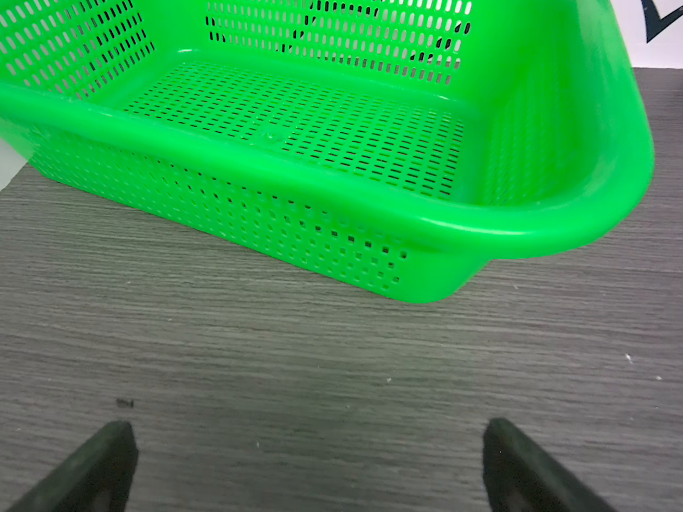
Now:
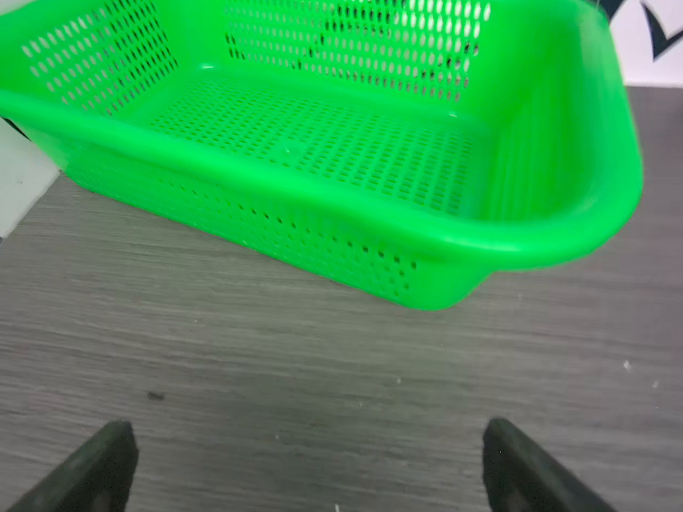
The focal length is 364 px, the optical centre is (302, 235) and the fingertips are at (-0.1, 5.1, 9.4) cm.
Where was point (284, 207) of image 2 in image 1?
[264, 195]
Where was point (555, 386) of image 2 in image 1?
[555, 382]
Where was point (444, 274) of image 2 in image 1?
[436, 265]
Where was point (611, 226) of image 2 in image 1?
[621, 209]
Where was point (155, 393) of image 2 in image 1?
[125, 399]
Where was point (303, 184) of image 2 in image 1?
[288, 169]
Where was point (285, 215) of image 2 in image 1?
[265, 204]
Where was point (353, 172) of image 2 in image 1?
[340, 158]
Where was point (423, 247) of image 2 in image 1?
[414, 235]
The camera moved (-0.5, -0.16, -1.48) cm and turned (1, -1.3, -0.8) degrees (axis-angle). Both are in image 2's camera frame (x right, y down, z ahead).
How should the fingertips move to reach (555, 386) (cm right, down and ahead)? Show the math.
Same point in image 1: (555, 382)
Lens distortion: small
With the camera's turn undone = (555, 382) rotated by (-1, 1.3, 0.8) degrees = (567, 396)
Disparity in x = 567 - 555 = 12 px
Pixels from centre = 567 - 302 = 265 px
Depth = (focal length * move right - pixels from centre * move ahead) / disparity = (364 * (-0.5) - 265 * (-1.48)) / 12 = (-182 - (-392.2)) / 12 = 210.2 / 12 = 17.5 cm
Right of the camera ~ 12.2 cm
Down from the camera ~ 6.9 cm
From the fingertips = (right, down, depth) - fingertips = (12.2, 6.9, 17.5) - (-0.1, 5.1, 9.4) = (12.3, 1.8, 8.1) cm
Between the fingers? no
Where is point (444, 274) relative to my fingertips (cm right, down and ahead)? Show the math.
Same point in image 1: (436, 265)
Lens distortion: small
With the camera's turn undone = (436, 265) rotated by (-1, 1.3, 0.8) degrees = (445, 274)
Disparity in x = 445 - 444 = 1 px, too small to triangulate
Depth ~ 16.6 cm
Right of the camera = (x - centre x) * depth / focal length = (444 - 302) * 16.6 / 364 = 6.5 cm
Down from the camera = (y - centre y) * depth / focal length = (274 - 235) * 16.6 / 364 = 1.8 cm
From the fingertips = (right, down, depth) - fingertips = (6.5, 1.8, 16.6) - (-0.1, 5.1, 9.4) = (6.6, -3.3, 7.2) cm
Between the fingers? no
